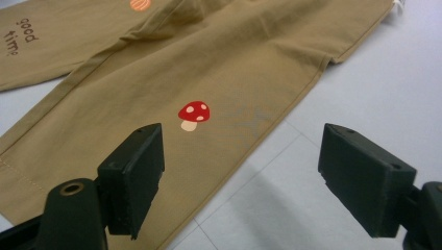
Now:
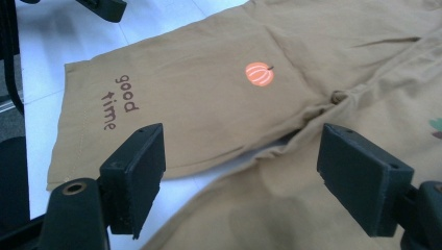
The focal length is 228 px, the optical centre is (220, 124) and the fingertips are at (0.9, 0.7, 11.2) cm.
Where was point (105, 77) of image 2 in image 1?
[7, 22]
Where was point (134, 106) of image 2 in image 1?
[34, 37]
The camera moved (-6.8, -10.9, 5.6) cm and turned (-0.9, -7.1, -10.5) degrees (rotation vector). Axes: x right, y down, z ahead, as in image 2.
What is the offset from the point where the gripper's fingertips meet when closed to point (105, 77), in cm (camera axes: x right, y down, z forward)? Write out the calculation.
In image 1: (7, 22)
Lens distortion: small
Without the rotation = (7, 22) rotated by (0.9, 7.1, 10.5) degrees = (73, -4)
Shift in y = -4 - 77 = -81 px
Pixels from centre = -4 - 124 = -128 px
Depth = (focal length * move down - pixels from centre * move ahead) / shift = (228 * (-10.9) - (-128) * 5.6) / (-81) = (-2485.2 - (-716.8)) / (-81) = -1768.4 / (-81) = 21.8 cm
Right of the camera: about -11.1 cm
Down from the camera: about -4.6 cm
From the fingertips = (right, down, depth) - fingertips = (-11.1, -4.6, 21.8) - (0.9, 0.7, 11.2) = (-12.0, -5.3, 10.6) cm
Between the fingers? no
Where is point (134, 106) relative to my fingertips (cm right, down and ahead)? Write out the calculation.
In image 1: (34, 37)
Lens distortion: small
Without the rotation = (34, 37) rotated by (0.9, 7.1, 10.5) degrees = (93, 13)
Shift in y = 13 - 106 = -93 px
Pixels from centre = 13 - 124 = -111 px
Depth = (focal length * move down - pixels from centre * move ahead) / shift = (228 * (-10.9) - (-111) * 5.6) / (-93) = (-2485.2 - (-621.6)) / (-93) = -1863.6 / (-93) = 20.0 cm
Right of the camera = (x - centre x) * depth / focal length = (134 - 220) * 20.0 / 228 = -7.5 cm
Down from the camera = (y - centre y) * depth / focal length = (106 - 124) * 20.0 / 228 = -1.6 cm
From the fingertips = (right, down, depth) - fingertips = (-7.5, -1.6, 20.0) - (0.9, 0.7, 11.2) = (-8.4, -2.3, 8.8) cm
Between the fingers? no
